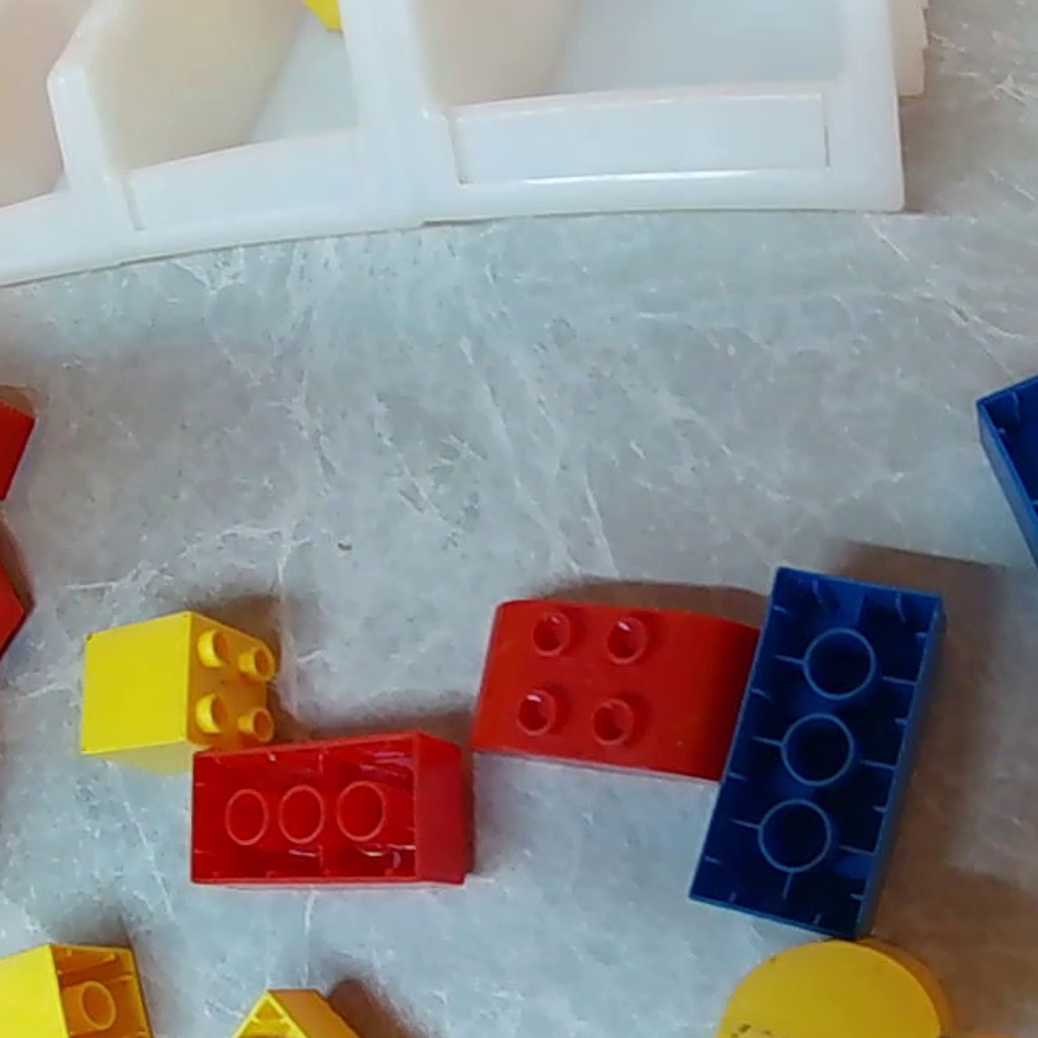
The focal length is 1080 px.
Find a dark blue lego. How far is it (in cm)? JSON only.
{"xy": [798, 836], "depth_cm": 18.8}
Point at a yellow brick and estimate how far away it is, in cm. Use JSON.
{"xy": [180, 683], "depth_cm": 23.5}
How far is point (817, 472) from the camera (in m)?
0.229
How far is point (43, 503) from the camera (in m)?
0.325
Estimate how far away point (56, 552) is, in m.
0.314
